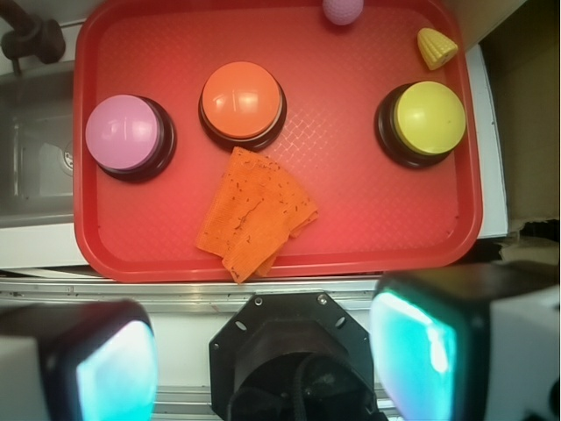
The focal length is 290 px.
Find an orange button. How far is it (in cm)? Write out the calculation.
Location: (243, 99)
Edge pixels: (200, 99), (280, 99)
Size in the image = 280 − 200 = 80 px
True size ≈ 7.5 cm
Distance = focal length × true size ÷ size in the image = 290 × 7.5 ÷ 80 = 27.2 cm
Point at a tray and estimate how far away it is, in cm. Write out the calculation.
Location: (97, 52)
Edge pixels: (74, 141), (475, 141)
Size in the image = 475 − 74 = 401 px
True size ≈ 41.1 cm
Distance = focal length × true size ÷ size in the image = 290 × 41.1 ÷ 401 = 29.7 cm
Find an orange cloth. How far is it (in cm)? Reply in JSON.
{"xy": [254, 214], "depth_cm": 26.7}
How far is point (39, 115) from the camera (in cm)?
29.2
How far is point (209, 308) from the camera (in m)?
0.275
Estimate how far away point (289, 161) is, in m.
0.294
